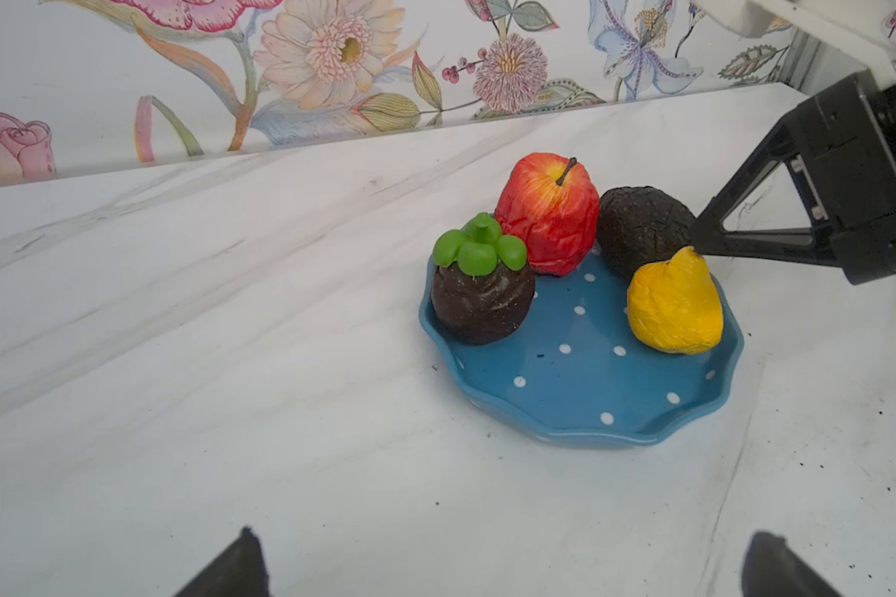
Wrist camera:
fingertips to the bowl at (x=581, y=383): 19 cm.
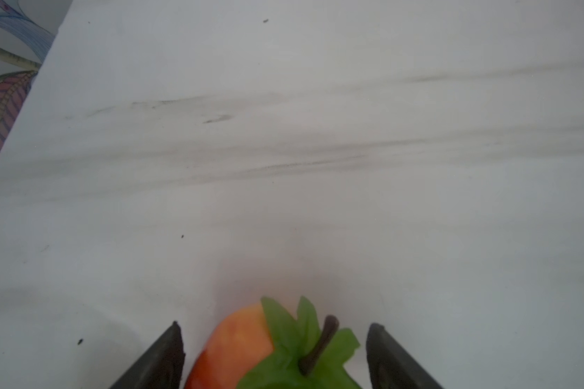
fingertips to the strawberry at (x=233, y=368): 2 cm.
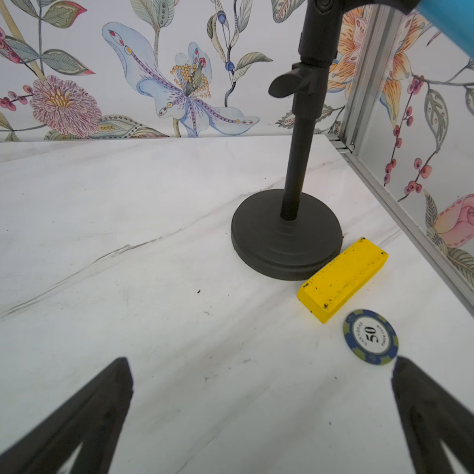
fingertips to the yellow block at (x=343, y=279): 15 cm.
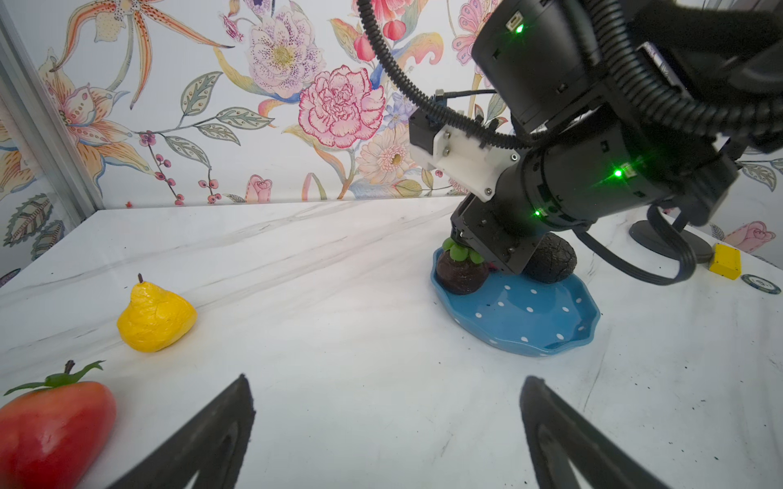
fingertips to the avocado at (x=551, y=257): 31 cm.
